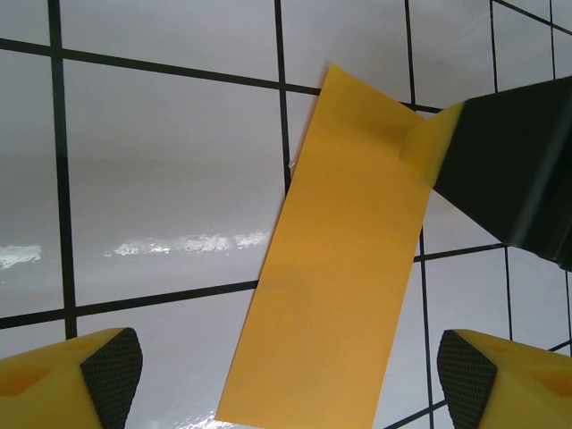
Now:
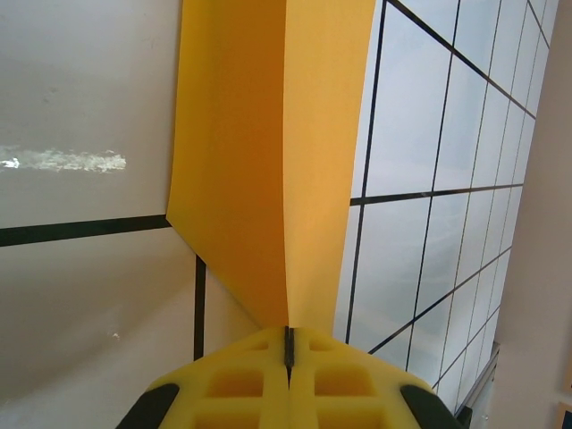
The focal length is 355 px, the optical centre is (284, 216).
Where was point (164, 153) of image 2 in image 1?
[267, 243]
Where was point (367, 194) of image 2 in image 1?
[426, 252]
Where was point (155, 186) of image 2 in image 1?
[264, 262]
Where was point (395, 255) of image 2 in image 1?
[470, 302]
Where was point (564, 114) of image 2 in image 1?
out of view
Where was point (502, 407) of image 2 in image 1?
out of view
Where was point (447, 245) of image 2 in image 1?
[542, 292]
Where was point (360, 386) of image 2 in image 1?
on the gripper
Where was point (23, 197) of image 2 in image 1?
[203, 273]
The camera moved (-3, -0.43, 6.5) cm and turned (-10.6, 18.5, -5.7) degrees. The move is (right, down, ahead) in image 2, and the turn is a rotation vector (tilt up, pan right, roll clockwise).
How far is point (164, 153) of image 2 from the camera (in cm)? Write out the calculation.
In image 1: (267, 243)
Lens distortion: small
Without the rotation = (267, 243) rotated by (10.6, -18.5, 5.7) degrees = (146, 168)
Shift in x = 146 - 164 = -18 px
Pixels from centre = 146 - 284 = -138 px
Depth = (focal length · move right - pixels from centre · move ahead) / shift = (355 · (-3) - (-138) · 6.5) / (-18) = (-1065 - (-897)) / (-18) = -168 / (-18) = 9.3 cm
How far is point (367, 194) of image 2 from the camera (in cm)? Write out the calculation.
In image 1: (426, 252)
Lens distortion: small
Without the rotation = (426, 252) rotated by (10.6, -18.5, 5.7) degrees = (303, 193)
Shift in x = 303 - 367 = -64 px
Pixels from centre = 303 - 284 = 19 px
Depth = (focal length · move right - pixels from centre · move ahead) / shift = (355 · (-3) - 19 · 6.5) / (-64) = (-1065 - 123.5) / (-64) = -1188.5 / (-64) = 18.6 cm
